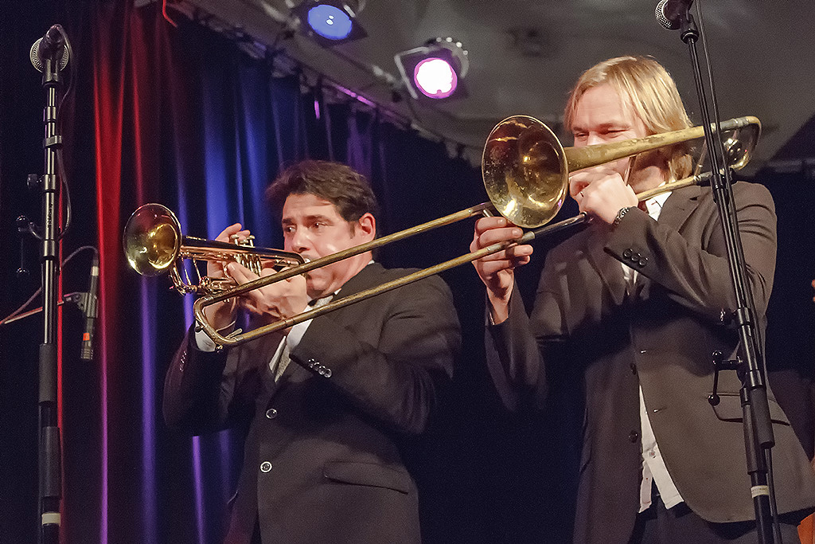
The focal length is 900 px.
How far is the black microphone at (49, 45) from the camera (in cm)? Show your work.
Edges: (58, 24), (58, 70)
Real size across the line of sight: about 13.6 cm
Apparent size = 70 - 24 = 46 px
Distance from the camera = focal length * real size / apparent size = 900 * 13.6 / 46 = 266.1 cm
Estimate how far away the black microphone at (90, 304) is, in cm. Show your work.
Edges: (91, 247), (86, 360)
Real size across the line of sight: about 33.8 cm
Apparent size = sqrt((91 - 86)^2 + (360 - 247)^2) = 113 px
Distance from the camera = focal length * real size / apparent size = 900 * 33.8 / 113 = 269.2 cm
